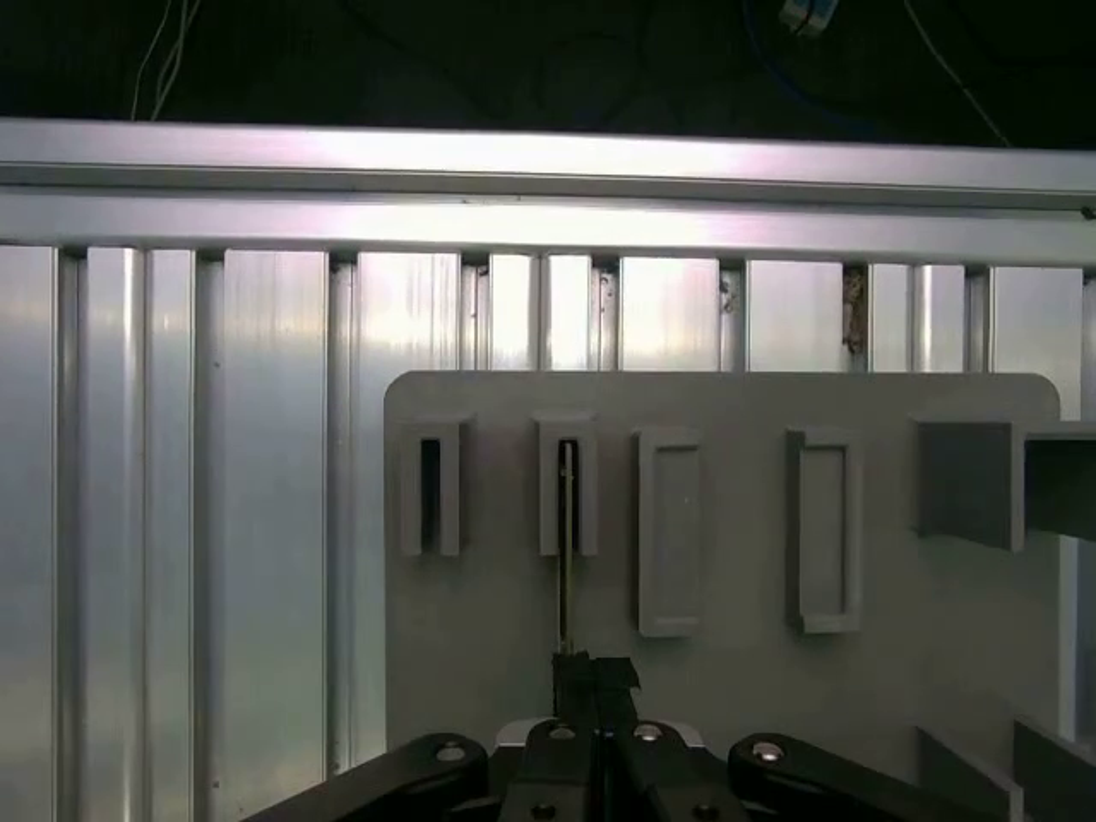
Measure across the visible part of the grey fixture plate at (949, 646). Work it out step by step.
Real span ≈ 20.6 cm
Opposite edges: (387, 574), (1056, 577)
Span in pixels = sqrt((1056 - 387)^2 + (577 - 574)^2) = 669 px
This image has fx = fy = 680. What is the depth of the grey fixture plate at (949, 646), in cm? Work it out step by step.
Depth = focal length * real span / span in pixels = 680 * 20.6 / 669 = 20.9 cm
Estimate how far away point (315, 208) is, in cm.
20.5
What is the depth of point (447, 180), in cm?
20.6
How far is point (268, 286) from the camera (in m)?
0.20
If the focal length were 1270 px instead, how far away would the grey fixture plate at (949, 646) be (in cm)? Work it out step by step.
Depth = focal length * real span / span in pixels = 1270 * 20.6 / 669 = 39.1 cm
